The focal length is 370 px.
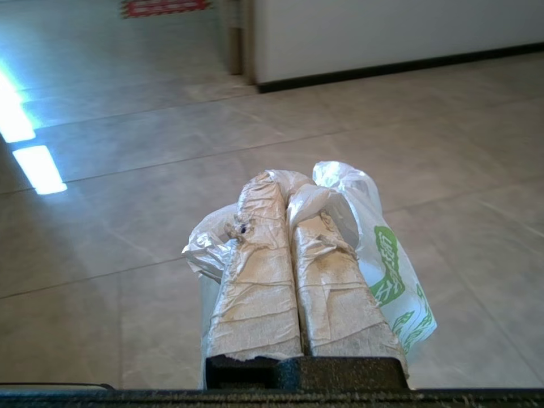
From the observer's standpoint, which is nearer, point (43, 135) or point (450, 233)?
point (450, 233)

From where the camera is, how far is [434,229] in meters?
1.054

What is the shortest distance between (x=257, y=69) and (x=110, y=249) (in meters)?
0.976

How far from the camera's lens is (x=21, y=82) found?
1642 mm

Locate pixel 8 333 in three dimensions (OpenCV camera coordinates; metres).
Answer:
(-0.603, 0.297, 0.799)

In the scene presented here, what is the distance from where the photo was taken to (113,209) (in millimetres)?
1078

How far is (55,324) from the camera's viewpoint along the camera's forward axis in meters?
0.818

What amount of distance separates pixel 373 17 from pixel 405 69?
332mm

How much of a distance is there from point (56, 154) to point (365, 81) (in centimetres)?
130.4

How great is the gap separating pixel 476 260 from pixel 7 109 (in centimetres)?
180.3

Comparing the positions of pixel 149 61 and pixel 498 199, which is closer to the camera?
pixel 498 199

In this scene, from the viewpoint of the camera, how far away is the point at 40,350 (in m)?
0.774

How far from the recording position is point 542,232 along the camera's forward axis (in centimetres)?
105.9

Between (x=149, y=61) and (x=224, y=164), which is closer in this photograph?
(x=224, y=164)

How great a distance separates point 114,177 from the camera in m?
1.183

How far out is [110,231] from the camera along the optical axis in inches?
40.14

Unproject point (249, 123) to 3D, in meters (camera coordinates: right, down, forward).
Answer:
(-0.089, -0.309, 1.416)

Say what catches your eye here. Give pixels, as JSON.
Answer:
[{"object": "trash bag", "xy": [385, 272]}]
